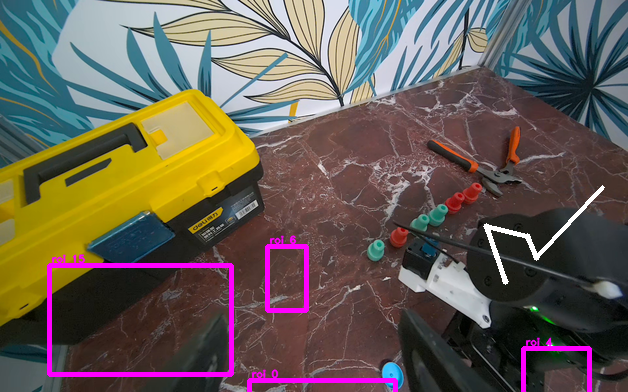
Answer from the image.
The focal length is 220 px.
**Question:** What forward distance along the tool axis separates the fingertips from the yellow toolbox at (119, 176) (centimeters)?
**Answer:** 17.3 cm

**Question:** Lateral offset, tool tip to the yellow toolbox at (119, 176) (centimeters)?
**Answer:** 22.4 cm to the left

